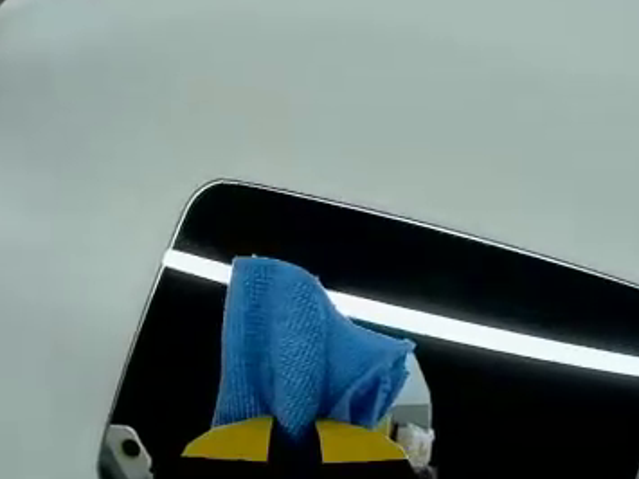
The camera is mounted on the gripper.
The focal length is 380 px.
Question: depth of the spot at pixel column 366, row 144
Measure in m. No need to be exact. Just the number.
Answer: 0.17

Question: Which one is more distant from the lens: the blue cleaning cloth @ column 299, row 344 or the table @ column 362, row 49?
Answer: table

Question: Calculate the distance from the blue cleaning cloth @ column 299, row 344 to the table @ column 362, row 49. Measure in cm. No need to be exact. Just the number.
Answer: 17

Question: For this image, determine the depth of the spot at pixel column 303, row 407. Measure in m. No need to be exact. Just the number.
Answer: 0.10

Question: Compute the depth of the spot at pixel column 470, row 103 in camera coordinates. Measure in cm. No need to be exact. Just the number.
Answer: 17

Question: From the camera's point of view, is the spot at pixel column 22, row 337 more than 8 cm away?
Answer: yes

